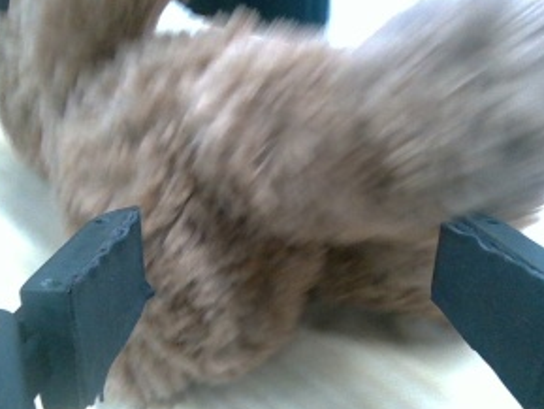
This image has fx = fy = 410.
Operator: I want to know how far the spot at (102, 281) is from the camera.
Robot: 6.9 cm
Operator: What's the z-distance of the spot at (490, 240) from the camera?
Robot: 8.3 cm
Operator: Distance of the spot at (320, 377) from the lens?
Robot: 17.7 cm
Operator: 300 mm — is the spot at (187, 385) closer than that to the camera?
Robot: yes
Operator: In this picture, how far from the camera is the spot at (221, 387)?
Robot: 17.4 cm
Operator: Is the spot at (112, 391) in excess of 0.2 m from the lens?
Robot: no
